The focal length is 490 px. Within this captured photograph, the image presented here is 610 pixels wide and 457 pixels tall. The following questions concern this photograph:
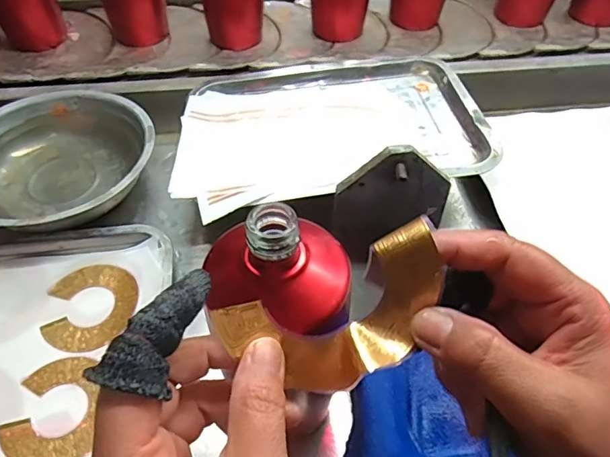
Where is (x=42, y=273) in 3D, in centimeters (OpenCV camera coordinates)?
(-24.1, 4.1, 44.9)

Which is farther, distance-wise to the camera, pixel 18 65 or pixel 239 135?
pixel 18 65

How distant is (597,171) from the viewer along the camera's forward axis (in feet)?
1.80

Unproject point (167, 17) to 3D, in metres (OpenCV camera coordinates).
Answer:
(-0.191, -0.293, 0.680)

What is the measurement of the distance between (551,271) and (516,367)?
4.2 centimetres

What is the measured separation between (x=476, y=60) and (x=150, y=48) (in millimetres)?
435

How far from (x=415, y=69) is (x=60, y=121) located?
1.356ft

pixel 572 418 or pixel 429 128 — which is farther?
pixel 429 128

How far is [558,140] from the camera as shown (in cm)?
56.6

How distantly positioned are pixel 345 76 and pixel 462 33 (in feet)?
0.77

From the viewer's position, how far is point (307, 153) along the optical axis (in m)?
0.52

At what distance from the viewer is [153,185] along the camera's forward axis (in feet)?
1.78

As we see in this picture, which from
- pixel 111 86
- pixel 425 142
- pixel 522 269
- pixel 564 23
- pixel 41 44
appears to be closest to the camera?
pixel 522 269

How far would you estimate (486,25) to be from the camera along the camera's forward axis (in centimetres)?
72.0

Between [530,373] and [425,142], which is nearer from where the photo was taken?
[530,373]

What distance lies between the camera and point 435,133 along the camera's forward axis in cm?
51.8

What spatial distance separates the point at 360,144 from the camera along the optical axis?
52.4 centimetres

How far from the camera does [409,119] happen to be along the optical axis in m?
0.54

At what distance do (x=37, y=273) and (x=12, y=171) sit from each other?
135 mm

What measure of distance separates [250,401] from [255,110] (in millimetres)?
419

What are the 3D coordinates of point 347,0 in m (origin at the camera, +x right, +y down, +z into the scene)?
(0.056, -0.304, 0.653)

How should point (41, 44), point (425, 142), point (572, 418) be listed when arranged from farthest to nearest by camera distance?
1. point (41, 44)
2. point (425, 142)
3. point (572, 418)

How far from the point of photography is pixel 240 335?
20.9 cm
